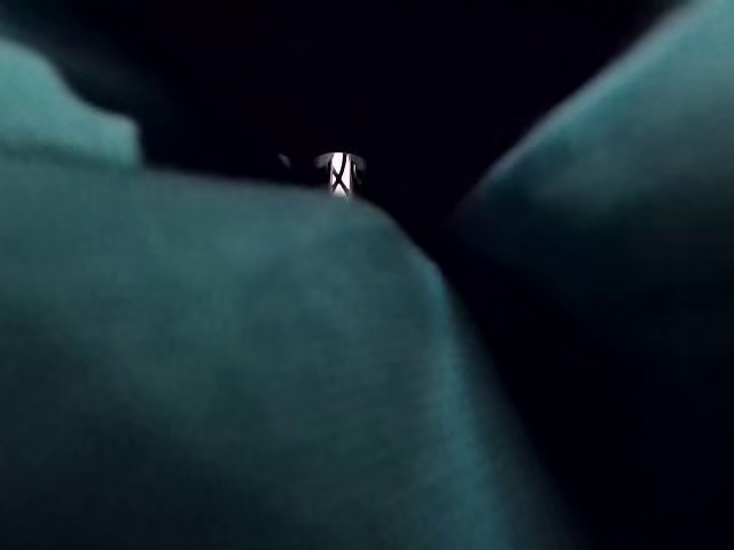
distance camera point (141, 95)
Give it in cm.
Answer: 4.3 cm
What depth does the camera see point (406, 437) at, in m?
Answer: 0.030 m
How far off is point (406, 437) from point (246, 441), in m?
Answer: 0.013 m
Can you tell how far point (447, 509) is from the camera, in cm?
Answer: 2.9 cm
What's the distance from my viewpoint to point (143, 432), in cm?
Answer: 2.3 cm
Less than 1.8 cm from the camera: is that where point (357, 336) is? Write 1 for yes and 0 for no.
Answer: 0
